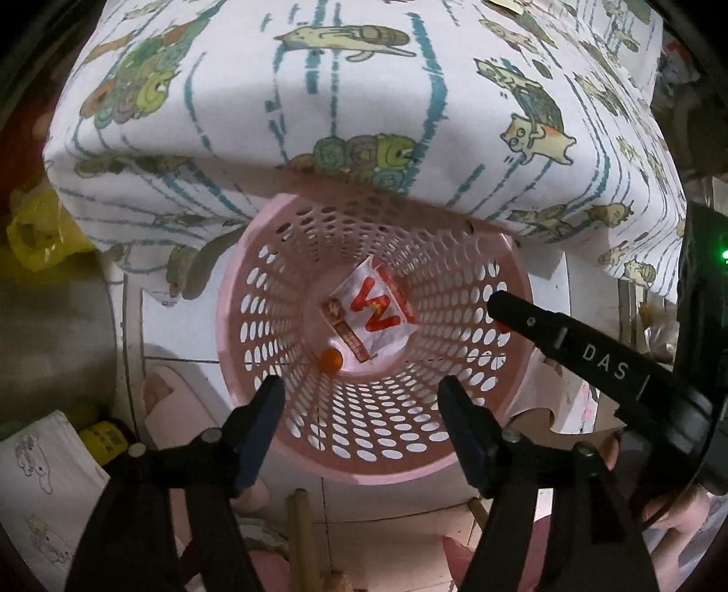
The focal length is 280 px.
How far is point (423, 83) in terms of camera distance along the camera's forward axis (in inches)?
2.89

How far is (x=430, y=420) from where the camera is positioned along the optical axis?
0.800 ft

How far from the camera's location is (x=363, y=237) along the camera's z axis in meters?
0.313

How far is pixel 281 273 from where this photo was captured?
25.7 centimetres

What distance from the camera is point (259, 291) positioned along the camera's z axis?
8.57 inches

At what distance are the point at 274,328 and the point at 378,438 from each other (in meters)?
0.149

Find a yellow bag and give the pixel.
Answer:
(37, 237)

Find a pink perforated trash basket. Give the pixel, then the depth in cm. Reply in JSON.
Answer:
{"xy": [282, 437], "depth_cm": 17.7}

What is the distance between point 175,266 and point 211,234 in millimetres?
54

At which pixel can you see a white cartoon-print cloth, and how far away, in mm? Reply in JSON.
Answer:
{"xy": [319, 91], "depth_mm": 73}

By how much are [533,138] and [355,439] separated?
0.252m

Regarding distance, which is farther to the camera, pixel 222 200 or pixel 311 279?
pixel 311 279

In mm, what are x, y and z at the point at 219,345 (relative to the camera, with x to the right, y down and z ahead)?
(-94, 26, 167)

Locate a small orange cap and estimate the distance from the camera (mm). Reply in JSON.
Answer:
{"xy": [330, 361], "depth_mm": 383}

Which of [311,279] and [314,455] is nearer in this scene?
[314,455]

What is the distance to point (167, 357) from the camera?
0.359 metres

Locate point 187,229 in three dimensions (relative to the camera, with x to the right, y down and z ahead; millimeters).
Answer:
(-165, -73, 221)

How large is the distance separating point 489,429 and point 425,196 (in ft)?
0.389

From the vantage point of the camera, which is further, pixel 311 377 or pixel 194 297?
pixel 194 297

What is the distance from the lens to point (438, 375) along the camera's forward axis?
0.990 ft

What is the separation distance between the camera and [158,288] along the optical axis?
0.238m
